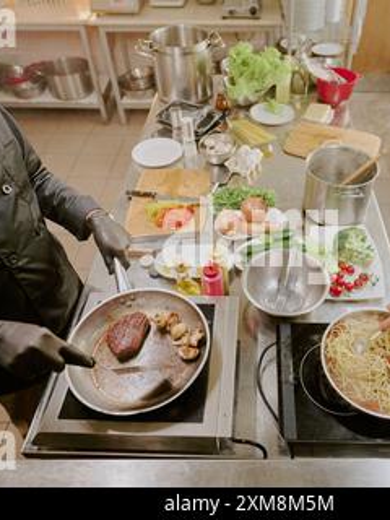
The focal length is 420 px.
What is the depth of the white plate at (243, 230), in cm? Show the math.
Edges: (214, 226), (285, 223)
Actual size ≈ 30.9 cm
Size in pixels = √((285 - 214)² + (226 - 223)²) = 71 px
Distance from the camera = focal length × actual size / size in pixels = 420 × 30.9 / 71 = 182.8 cm
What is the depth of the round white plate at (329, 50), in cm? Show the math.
Edges: (311, 49), (343, 49)
Actual size ≈ 22.2 cm
Size in pixels = 343 - 311 = 32 px
Distance from the camera = focal length × actual size / size in pixels = 420 × 22.2 / 32 = 291.4 cm
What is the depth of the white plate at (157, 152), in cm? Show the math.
Edges: (130, 153), (183, 153)
Actual size ≈ 27.7 cm
Size in pixels = 183 - 130 = 53 px
Distance from the camera = focal length × actual size / size in pixels = 420 × 27.7 / 53 = 219.5 cm
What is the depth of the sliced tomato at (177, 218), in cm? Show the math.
Edges: (161, 219), (193, 219)
Actual size ≈ 13.6 cm
Size in pixels = 193 - 161 = 32 px
Distance from the camera = focal length × actual size / size in pixels = 420 × 13.6 / 32 = 178.5 cm
